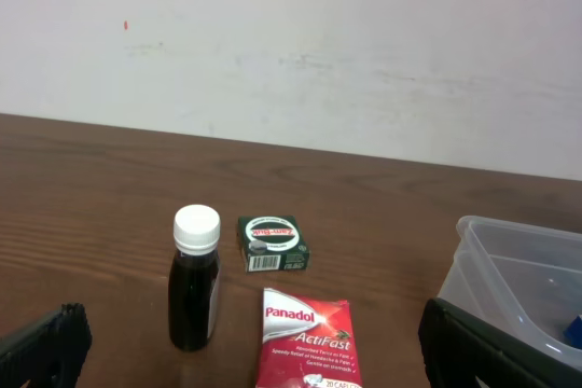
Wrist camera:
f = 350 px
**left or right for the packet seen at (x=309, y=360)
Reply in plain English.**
Relative to the gripper, the packet seen at (x=309, y=360) is on the right.

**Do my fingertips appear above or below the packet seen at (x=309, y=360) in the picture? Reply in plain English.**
In the picture, the fingertips are above the packet seen at (x=309, y=360).

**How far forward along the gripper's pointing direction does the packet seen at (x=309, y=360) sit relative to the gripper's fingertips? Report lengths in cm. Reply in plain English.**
In the pointing direction, the distance still to close between the jaws and the packet seen at (x=309, y=360) is 9.0 centimeters.

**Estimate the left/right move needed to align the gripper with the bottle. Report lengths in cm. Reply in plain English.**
The off-center distance of the bottle from the gripper centerline is 3.3 centimeters to the left.

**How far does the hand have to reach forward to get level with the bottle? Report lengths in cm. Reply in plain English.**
The bottle lies ahead of the gripper tips, along the gripper axis, by 11.2 centimeters.

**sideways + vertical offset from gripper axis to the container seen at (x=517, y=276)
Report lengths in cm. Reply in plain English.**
Aligning the claw with the container seen at (x=517, y=276) in the gripper's own frame takes 24.6 centimeters to the right and 13.2 centimeters down.

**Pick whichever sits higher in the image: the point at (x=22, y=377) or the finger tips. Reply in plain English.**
In the image, the finger tips appear higher than the point at (x=22, y=377).

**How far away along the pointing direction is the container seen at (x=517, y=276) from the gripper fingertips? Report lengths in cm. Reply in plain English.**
In the pointing direction, the distance still to close between the jaws and the container seen at (x=517, y=276) is 17.9 centimeters.

